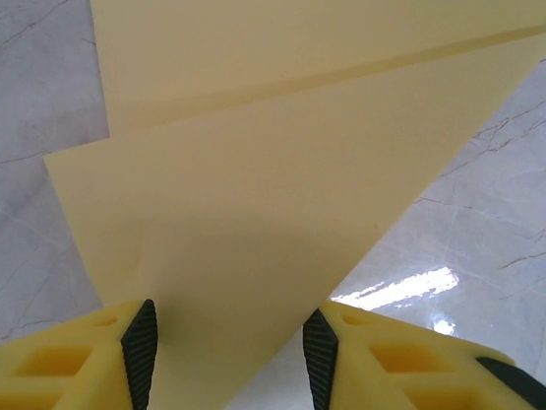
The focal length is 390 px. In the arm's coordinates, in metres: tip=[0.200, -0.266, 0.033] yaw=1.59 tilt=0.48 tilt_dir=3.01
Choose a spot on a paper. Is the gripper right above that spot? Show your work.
Paper: at (202, 16)
Spot straight below the gripper: (226, 310)
Error right in the picture ≈ -0.005 m
Error up in the picture ≈ 0.080 m
Picture right, in the arm's axes = (cos(yaw), sin(yaw)) = (cos(1.59), sin(1.59)) = (-0.019, 1.000)
Picture up, in the arm's axes = (-sin(yaw), cos(yaw)) = (-1.000, -0.019)
Move = error right * picture right + error up * picture up = -0.005 * (-0.019, 1.000) + 0.080 * (-1.000, -0.019) = (-0.080, -0.007) m
New position = tip + move = (0.200, -0.266) + (-0.080, -0.007) = (0.120, -0.273) m
Distance to move = sqrt((-0.080)^2 + (-0.007)^2) = 0.080 m
Lined up (within 0.02 m)? 0.080 >= 0.02, so no
